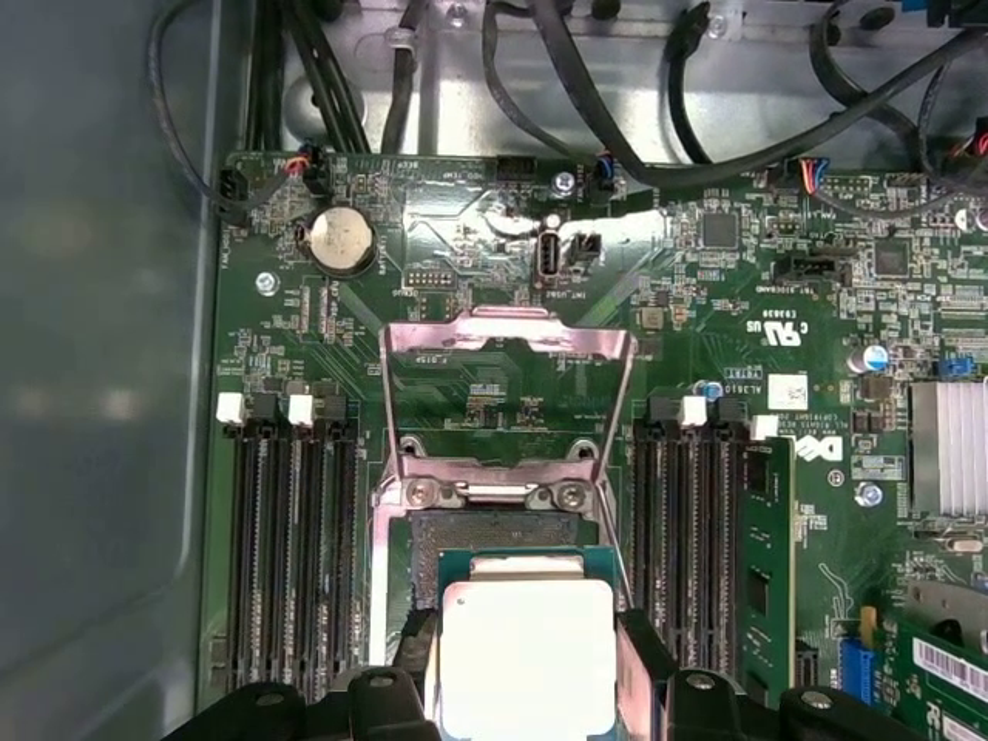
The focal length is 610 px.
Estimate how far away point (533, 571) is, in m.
0.156
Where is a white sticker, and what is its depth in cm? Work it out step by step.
Location: (788, 389)
Edges: (768, 392), (806, 392)
Apparent size = 806 − 768 = 38 px
True size ≈ 1.3 cm
Depth = focal length × true size / apparent size = 610 × 1.3 / 38 = 20.9 cm
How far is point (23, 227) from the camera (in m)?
0.115
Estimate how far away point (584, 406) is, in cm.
19.7
